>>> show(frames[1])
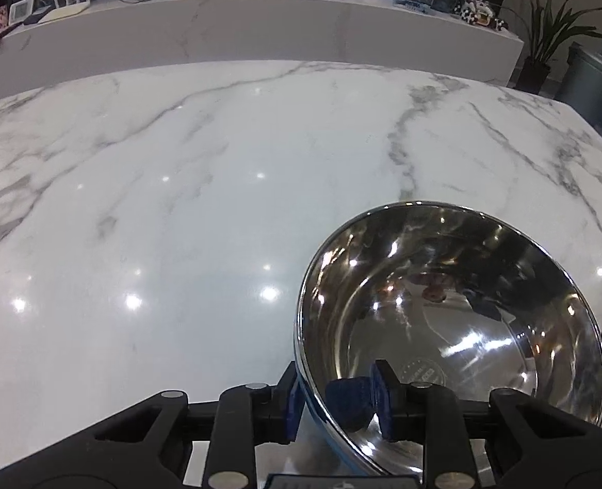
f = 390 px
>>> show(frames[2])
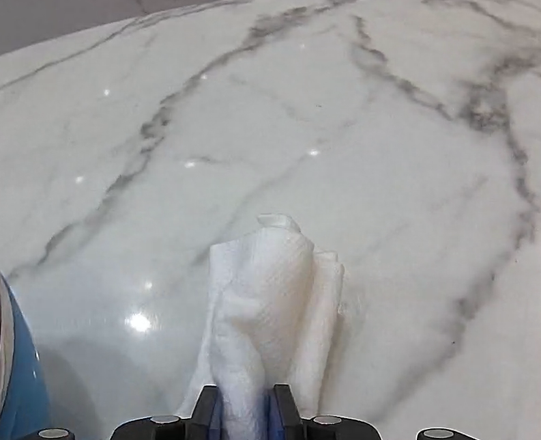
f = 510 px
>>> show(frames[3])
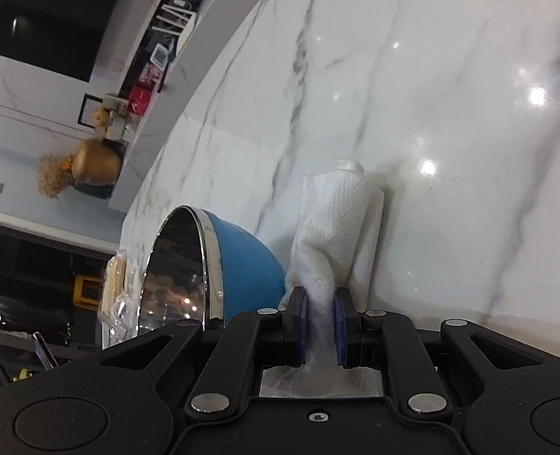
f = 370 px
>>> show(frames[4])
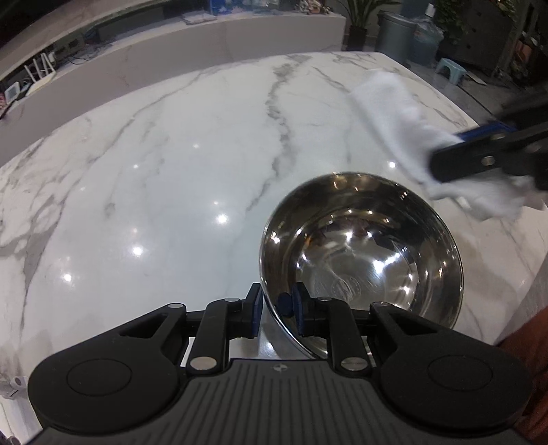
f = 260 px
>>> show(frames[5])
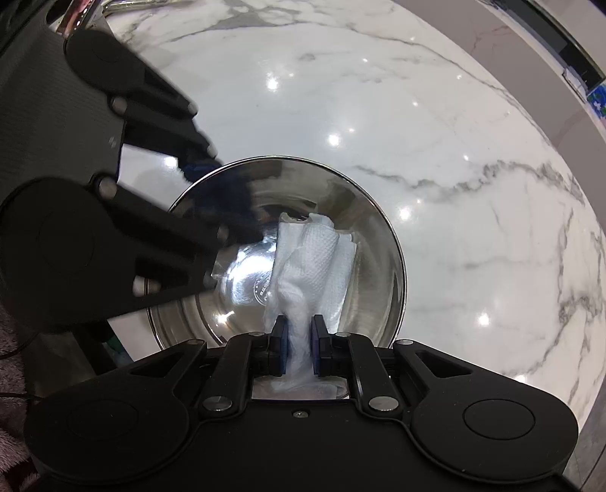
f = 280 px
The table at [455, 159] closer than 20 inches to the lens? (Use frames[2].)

Yes

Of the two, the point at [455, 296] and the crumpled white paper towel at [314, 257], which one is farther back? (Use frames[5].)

The point at [455, 296]

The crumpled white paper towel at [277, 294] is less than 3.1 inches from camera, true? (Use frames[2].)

No

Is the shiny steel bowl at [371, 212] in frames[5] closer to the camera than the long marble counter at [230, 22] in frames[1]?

Yes

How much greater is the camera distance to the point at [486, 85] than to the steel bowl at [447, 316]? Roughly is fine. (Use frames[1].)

12 inches

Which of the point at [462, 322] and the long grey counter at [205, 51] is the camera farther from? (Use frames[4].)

The long grey counter at [205, 51]

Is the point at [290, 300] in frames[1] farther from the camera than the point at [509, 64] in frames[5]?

No

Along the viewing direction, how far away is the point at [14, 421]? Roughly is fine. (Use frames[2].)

5 inches

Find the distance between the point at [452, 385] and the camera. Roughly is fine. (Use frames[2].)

7 inches

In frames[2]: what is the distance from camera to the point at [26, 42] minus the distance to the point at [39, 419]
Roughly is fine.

49 inches

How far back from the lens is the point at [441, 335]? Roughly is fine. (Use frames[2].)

7 inches

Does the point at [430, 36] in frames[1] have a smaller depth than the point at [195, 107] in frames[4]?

No

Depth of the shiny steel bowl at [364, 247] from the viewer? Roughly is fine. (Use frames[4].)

7 inches

